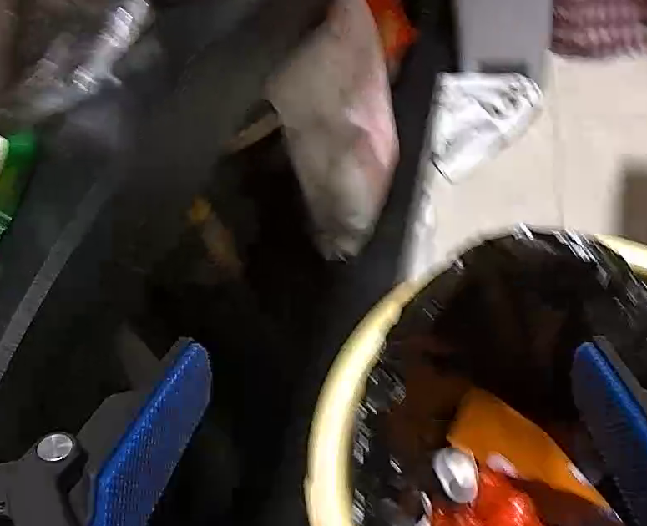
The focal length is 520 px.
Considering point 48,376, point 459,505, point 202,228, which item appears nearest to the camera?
point 48,376

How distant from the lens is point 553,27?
863mm

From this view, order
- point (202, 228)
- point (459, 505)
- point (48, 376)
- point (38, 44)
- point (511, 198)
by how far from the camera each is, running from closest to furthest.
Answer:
1. point (48, 376)
2. point (38, 44)
3. point (459, 505)
4. point (202, 228)
5. point (511, 198)

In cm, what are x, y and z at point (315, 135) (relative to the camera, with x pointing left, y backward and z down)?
(0.9, -46.6, -11.7)

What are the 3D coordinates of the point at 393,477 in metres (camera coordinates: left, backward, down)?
(-0.037, -0.280, 0.126)

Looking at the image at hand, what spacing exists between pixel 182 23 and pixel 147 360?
27.3 centimetres

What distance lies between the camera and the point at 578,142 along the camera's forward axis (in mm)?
755

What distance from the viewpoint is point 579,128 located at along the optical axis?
0.773 metres

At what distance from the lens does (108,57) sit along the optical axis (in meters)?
0.214

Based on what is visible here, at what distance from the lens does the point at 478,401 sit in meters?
0.412

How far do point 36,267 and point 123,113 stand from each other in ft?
0.241

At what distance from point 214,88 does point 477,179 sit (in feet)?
2.033

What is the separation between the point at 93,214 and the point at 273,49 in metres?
0.142

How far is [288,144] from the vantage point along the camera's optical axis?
0.463m

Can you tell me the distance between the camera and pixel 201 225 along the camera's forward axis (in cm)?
45.1

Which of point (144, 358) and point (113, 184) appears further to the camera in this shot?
point (144, 358)

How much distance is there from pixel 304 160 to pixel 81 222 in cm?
34.9

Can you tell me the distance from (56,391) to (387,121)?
1.712ft

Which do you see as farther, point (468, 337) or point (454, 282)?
point (468, 337)

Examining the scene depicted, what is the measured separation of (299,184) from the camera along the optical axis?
52.3cm

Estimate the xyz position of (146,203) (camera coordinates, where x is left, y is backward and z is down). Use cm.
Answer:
(6.3, -17.3, -2.0)

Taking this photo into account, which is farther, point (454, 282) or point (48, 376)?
point (454, 282)

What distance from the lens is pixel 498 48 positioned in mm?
813
